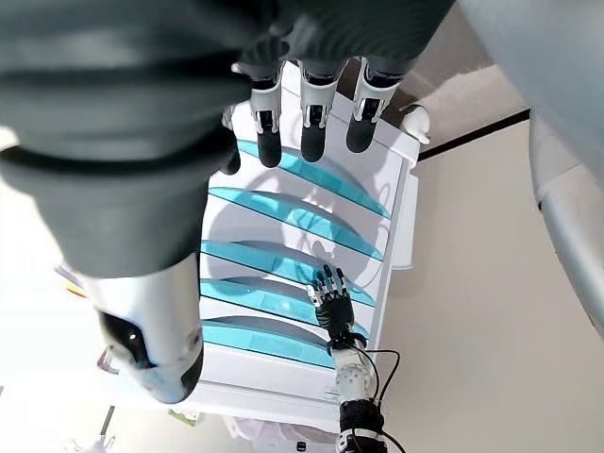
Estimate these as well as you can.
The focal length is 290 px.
**Question:** For this photo, is pixel column 465, row 244 or pixel column 19, row 355 closer to the camera?
**Answer:** pixel column 19, row 355

**Question:** From where this photo was taken, how far away is pixel column 335, row 203?
**Answer:** about 69.9 cm

**Question:** Pixel column 449, row 323 from pixel column 465, row 244, distance?
**Answer:** about 23.4 cm

